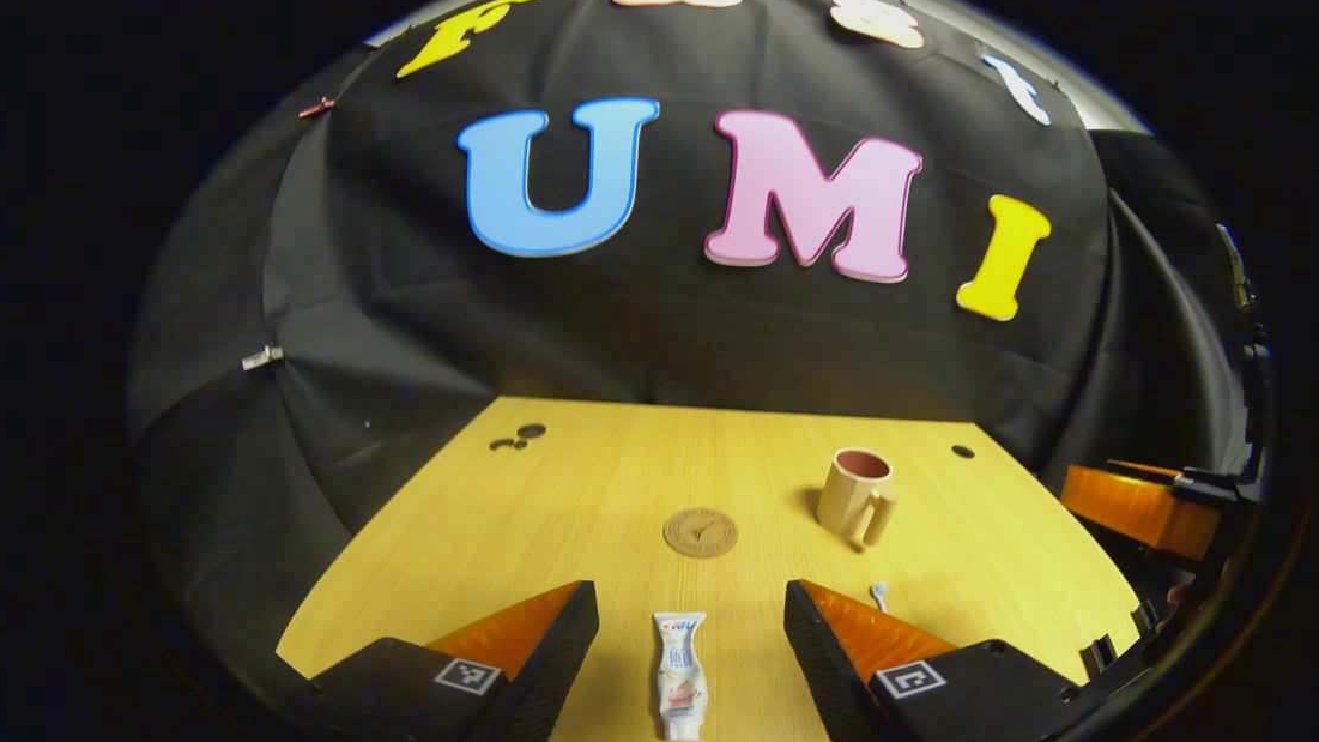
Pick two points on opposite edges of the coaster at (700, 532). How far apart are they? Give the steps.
True size ~ 9.1 cm
Edge pixels: (661, 532), (737, 532)
Size in the image = 737 - 661 = 76 px
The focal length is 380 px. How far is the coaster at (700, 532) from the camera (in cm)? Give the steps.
Distance = focal length * true size / size in the image = 380 * 9.1 / 76 = 45.5 cm
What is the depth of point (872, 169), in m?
0.448
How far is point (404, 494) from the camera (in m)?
0.432
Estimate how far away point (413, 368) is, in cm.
61.2
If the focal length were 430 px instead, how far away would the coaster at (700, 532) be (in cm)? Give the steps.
Distance = focal length * true size / size in the image = 430 * 9.1 / 76 = 51.5 cm
